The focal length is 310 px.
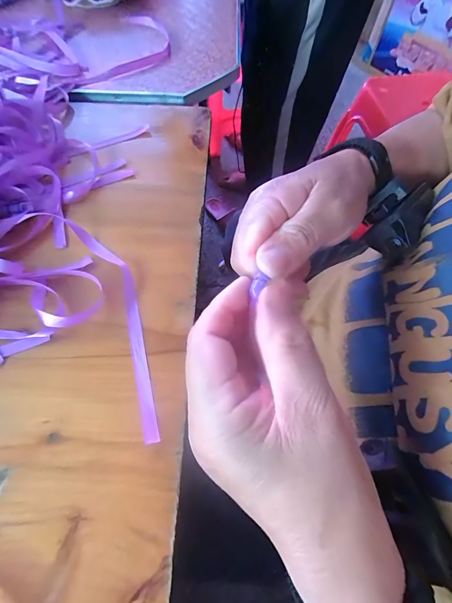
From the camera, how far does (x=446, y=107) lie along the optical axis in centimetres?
26.8

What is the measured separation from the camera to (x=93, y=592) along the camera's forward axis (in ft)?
0.608

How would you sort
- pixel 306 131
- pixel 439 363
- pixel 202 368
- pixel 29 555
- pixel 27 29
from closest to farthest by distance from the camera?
1. pixel 202 368
2. pixel 439 363
3. pixel 29 555
4. pixel 27 29
5. pixel 306 131

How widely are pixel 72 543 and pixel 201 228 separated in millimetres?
246

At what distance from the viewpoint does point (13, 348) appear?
0.242m

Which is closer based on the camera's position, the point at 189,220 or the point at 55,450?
the point at 55,450

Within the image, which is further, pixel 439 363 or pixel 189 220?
pixel 189 220

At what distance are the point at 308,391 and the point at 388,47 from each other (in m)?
2.151

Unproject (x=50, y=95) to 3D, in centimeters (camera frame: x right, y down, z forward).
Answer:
(-21.3, -25.1, 36.8)

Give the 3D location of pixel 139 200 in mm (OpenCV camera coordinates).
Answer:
(-86, -101, 304)

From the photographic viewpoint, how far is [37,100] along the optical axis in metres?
0.344

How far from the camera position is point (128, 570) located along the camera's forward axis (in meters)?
0.189

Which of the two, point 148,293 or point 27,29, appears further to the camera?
point 27,29

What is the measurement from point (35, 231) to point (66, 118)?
6.65 inches

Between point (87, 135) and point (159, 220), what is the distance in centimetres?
14.9

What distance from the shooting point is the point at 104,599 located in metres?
0.184

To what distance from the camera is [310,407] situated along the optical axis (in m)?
0.123

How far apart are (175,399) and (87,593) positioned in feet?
0.372

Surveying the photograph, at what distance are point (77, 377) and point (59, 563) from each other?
109 mm

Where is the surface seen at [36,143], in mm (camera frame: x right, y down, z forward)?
(-199, -167, 322)

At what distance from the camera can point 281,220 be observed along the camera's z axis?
164mm

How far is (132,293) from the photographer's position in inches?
10.26

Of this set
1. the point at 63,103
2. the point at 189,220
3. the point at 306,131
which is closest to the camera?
the point at 189,220
